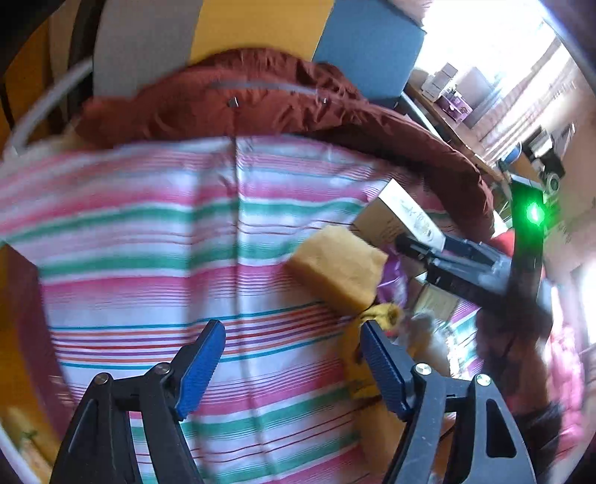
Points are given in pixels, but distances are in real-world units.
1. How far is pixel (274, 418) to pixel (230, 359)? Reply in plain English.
Going straight from pixel (274, 418) to pixel (230, 359) covers 0.06 m.
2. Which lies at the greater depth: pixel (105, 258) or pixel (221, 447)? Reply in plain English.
Between pixel (105, 258) and pixel (221, 447), the object deeper in the scene is pixel (105, 258).
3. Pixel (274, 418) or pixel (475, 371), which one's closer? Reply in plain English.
Comparing pixel (475, 371) and pixel (274, 418), the smaller distance from the camera belongs to pixel (274, 418).
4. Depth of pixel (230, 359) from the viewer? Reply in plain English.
Pixel (230, 359) has a depth from the camera of 0.15 m.
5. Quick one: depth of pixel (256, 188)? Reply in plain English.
Along the camera's viewing axis, pixel (256, 188) is 0.22 m out.
